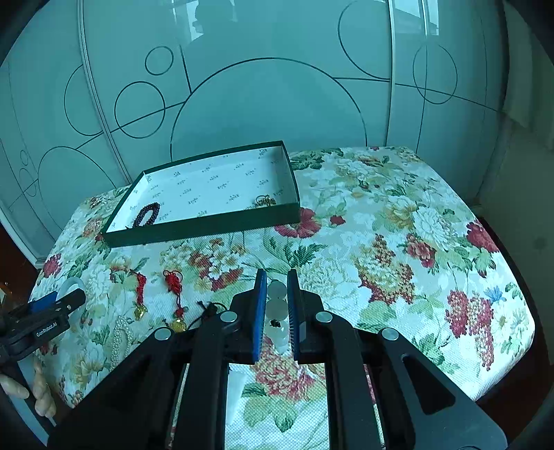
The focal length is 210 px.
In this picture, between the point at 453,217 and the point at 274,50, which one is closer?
the point at 453,217

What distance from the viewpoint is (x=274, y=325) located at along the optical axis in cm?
12.4

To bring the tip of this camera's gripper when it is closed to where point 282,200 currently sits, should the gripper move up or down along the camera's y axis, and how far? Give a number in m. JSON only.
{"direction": "up", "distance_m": 0.071}

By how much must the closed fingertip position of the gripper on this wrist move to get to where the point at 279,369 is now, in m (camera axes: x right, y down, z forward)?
(0.000, 0.092, 0.027)

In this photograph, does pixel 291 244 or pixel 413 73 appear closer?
pixel 291 244

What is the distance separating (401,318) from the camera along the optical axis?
0.172 metres

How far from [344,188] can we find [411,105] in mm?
378

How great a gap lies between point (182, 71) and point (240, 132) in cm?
20.2

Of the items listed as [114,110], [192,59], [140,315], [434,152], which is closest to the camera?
[140,315]

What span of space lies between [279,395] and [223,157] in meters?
0.418

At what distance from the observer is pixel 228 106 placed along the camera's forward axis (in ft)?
1.336

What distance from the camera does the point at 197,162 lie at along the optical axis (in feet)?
1.390

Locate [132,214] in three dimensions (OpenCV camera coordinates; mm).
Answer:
(-286, -17, 352)

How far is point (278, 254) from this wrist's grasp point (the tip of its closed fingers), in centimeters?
12.3

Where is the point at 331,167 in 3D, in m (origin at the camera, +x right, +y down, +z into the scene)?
(0.102, -0.106, 0.386)

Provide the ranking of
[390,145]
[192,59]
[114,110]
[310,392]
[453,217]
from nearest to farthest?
[310,392], [453,217], [192,59], [114,110], [390,145]

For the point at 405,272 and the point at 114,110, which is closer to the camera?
the point at 405,272

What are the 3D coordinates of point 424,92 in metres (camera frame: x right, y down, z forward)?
(0.409, -0.365, 0.404)

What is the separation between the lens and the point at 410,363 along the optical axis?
50mm

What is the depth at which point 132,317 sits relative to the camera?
0.199 m

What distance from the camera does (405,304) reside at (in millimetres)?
182

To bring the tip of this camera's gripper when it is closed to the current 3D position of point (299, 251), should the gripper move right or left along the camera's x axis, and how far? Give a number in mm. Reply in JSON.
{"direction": "right", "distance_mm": 25}

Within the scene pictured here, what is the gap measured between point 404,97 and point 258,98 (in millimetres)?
378

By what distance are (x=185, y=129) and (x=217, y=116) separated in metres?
0.085

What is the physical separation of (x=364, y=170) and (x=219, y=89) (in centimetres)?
34.2

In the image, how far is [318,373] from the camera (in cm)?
14.9

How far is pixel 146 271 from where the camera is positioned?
9.88 inches
